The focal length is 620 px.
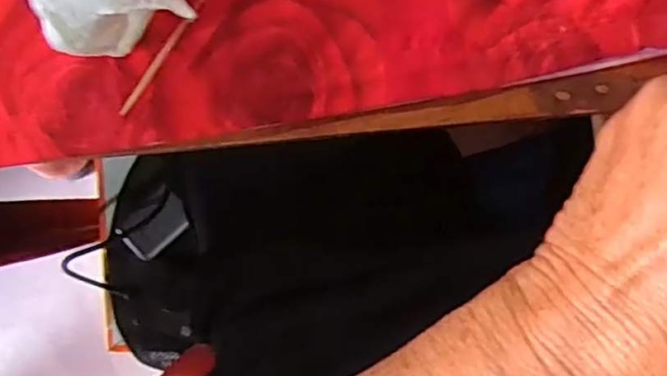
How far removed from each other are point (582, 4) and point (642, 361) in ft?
0.554

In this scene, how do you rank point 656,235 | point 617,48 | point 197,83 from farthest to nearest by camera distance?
point 197,83 > point 617,48 > point 656,235

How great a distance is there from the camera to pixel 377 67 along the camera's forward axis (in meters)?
0.279

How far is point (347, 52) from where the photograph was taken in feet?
0.925

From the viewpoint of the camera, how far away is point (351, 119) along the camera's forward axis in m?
0.287

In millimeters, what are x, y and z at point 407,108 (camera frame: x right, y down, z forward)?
(34, -36, 286)

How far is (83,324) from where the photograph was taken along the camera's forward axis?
33.80 inches

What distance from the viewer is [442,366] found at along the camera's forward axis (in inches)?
7.03

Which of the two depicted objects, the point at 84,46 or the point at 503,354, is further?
the point at 84,46

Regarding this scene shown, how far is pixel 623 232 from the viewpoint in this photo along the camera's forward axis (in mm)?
158

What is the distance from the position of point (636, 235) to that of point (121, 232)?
573mm

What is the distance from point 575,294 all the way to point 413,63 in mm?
143

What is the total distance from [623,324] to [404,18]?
17.0 centimetres

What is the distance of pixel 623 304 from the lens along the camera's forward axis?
0.506 feet

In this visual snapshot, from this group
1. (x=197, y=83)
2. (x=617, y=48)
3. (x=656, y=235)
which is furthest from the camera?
(x=197, y=83)

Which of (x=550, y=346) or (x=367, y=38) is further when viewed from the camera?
(x=367, y=38)

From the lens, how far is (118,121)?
295 millimetres

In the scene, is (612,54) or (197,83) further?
(197,83)

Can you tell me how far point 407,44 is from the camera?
0.277 meters

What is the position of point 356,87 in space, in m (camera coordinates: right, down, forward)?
(0.010, -0.045, 0.281)

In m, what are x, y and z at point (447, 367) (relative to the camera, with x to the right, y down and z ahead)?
(0.033, 0.052, 0.177)

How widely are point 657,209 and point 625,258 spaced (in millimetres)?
15
